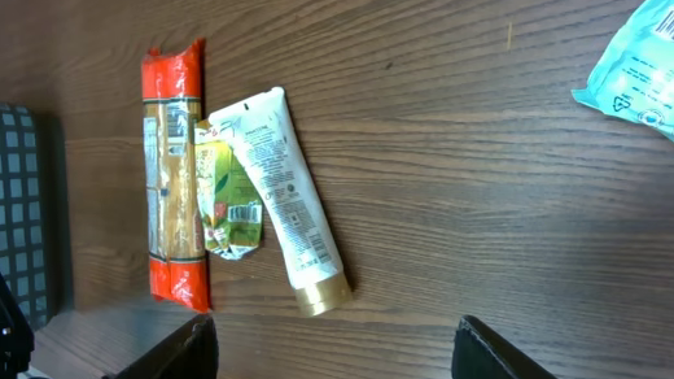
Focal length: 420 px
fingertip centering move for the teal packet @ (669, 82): 7.3 inches to the right, 1.0 inches up
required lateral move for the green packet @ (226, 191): Left
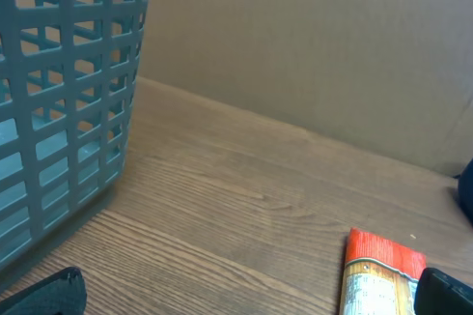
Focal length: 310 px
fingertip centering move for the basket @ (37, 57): 4.5 inches to the left, 2.2 inches up
